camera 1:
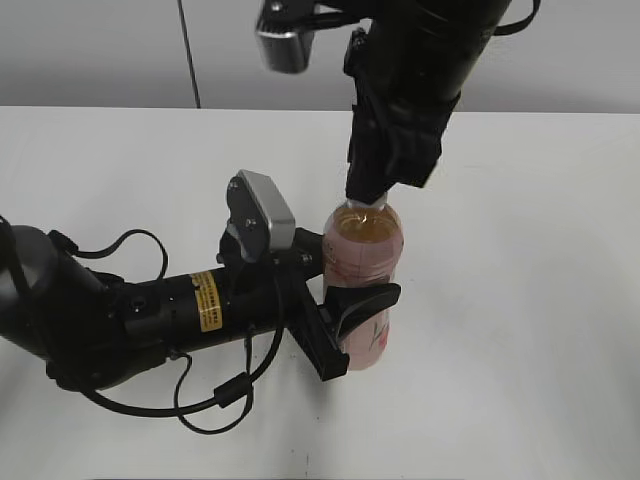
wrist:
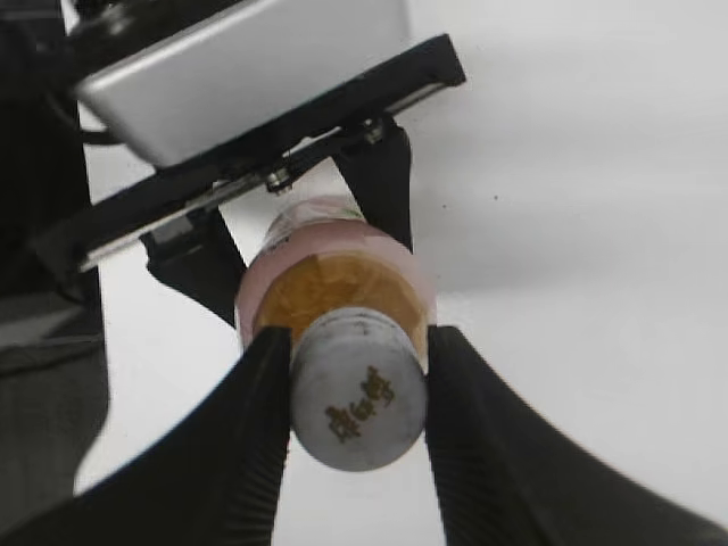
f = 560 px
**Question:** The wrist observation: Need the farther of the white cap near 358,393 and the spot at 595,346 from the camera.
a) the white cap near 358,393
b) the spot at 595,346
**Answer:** b

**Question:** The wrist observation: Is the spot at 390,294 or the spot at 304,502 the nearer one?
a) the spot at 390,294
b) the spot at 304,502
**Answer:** a

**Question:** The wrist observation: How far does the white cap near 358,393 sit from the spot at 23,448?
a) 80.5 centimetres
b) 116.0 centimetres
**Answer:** b

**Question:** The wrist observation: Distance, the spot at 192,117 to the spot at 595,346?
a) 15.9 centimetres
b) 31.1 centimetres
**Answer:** b

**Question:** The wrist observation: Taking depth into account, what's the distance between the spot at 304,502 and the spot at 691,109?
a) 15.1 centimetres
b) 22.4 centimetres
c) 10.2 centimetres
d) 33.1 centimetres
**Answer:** d

